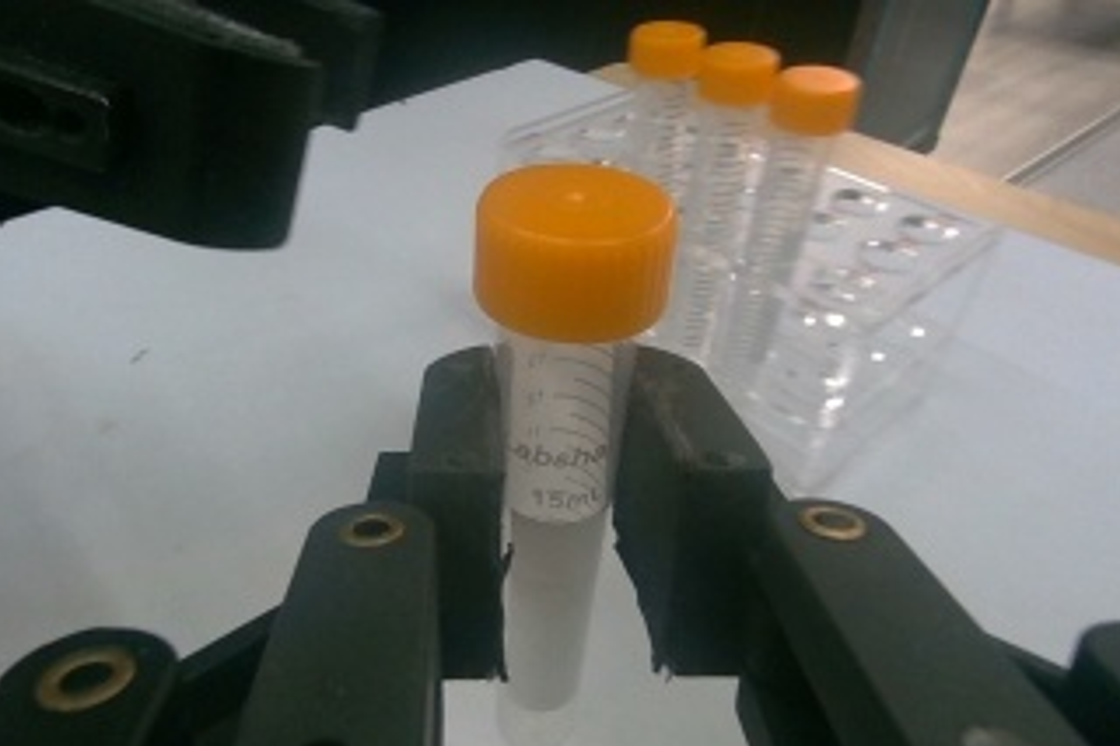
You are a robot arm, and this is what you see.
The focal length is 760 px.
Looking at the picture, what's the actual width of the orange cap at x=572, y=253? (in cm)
Best guess: 1.8 centimeters.
